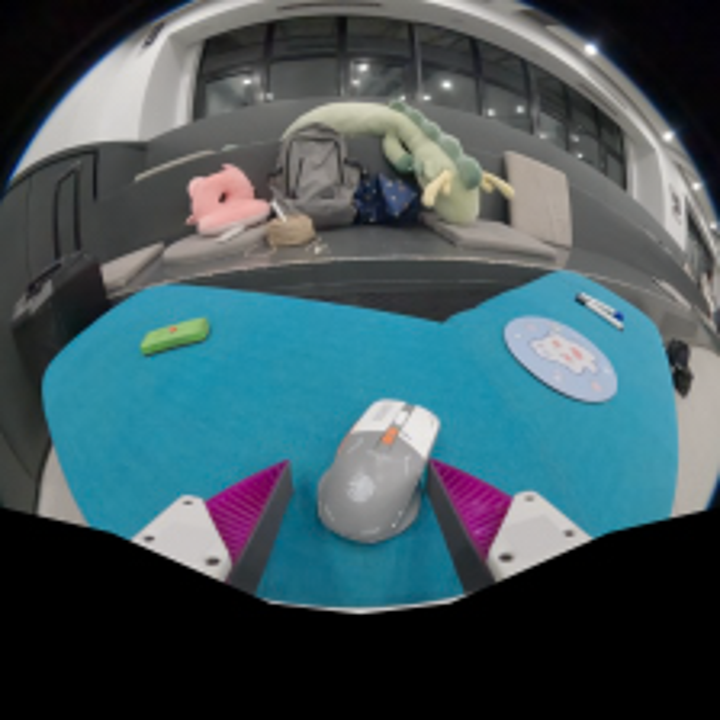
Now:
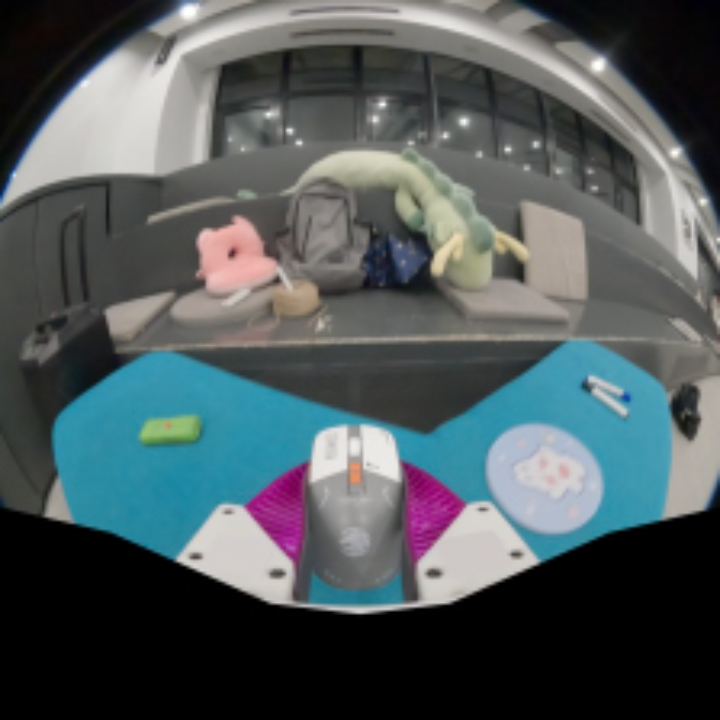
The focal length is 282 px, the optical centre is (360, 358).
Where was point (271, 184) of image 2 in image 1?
[258, 137]
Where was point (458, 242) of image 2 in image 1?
[447, 178]
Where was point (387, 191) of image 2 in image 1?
[375, 136]
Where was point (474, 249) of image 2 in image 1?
[462, 185]
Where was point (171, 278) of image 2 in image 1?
[160, 230]
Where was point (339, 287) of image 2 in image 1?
[331, 222]
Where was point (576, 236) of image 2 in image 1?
[560, 186]
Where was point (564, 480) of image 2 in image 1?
[579, 360]
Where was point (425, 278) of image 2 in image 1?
[415, 213]
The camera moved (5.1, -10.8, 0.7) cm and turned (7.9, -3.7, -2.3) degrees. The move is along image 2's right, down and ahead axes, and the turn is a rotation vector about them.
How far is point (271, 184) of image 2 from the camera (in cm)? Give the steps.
Match in image 1: (258, 137)
Lens distortion: too large to triangulate
Depth by eye: about 138.6 cm
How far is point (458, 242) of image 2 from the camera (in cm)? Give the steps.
Match in image 1: (447, 178)
Lens distortion: too large to triangulate
Depth by eye: about 80.7 cm
